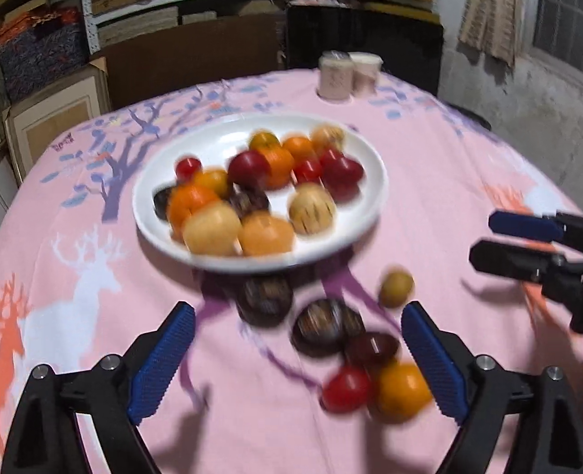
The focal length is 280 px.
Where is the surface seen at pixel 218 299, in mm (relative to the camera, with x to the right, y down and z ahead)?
(-56, 48, 205)

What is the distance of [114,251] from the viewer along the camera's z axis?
235mm

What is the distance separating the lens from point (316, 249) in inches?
7.56

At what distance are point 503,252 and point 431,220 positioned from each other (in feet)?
0.52

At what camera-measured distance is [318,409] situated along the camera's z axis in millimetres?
150

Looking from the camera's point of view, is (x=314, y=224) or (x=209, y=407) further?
(x=314, y=224)

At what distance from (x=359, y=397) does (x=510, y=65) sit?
1.65 m

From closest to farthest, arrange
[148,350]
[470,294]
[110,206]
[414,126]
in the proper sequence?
[148,350] < [470,294] < [110,206] < [414,126]

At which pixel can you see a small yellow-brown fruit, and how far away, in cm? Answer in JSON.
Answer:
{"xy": [396, 289], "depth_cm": 19.0}

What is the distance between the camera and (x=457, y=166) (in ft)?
1.06

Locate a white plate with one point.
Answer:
[157, 186]

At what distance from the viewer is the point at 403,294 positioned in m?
0.19

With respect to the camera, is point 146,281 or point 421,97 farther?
point 421,97

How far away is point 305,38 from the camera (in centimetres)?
105.4

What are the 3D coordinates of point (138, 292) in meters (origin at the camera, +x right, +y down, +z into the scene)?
(-0.128, 0.047, 0.206)

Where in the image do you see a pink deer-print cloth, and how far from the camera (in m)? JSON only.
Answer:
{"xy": [438, 186], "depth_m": 0.299}

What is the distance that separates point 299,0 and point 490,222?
1.45m

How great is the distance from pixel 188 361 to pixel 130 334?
0.05m

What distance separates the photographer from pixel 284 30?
3.457 ft

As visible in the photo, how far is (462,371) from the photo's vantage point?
0.07 m
